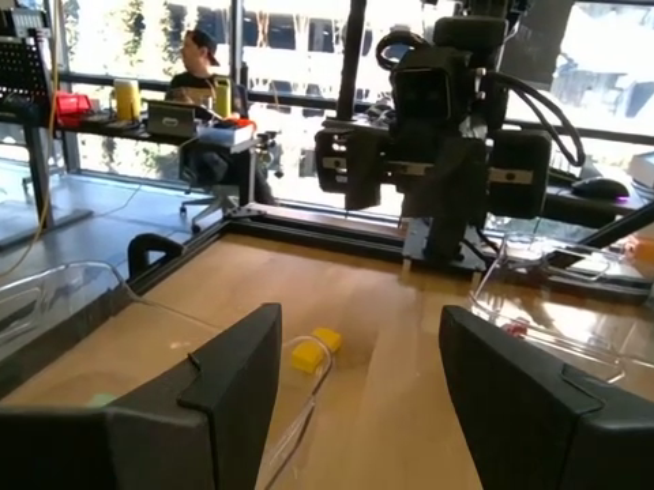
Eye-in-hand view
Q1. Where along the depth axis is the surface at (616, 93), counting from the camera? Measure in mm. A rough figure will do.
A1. ~2971 millimetres

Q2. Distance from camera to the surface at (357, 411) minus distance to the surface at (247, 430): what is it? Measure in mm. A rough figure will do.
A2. ~327 millimetres

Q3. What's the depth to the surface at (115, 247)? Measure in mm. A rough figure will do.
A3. ~2726 millimetres

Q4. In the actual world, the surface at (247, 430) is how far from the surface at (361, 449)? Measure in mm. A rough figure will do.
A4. ~321 millimetres

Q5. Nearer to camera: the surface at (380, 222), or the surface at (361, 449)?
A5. The surface at (361, 449)

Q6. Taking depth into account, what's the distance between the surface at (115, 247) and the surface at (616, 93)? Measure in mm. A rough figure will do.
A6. ~3434 millimetres

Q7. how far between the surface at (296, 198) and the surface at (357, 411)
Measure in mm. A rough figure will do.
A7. ~3095 millimetres

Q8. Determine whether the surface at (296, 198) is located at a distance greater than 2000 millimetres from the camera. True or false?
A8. True

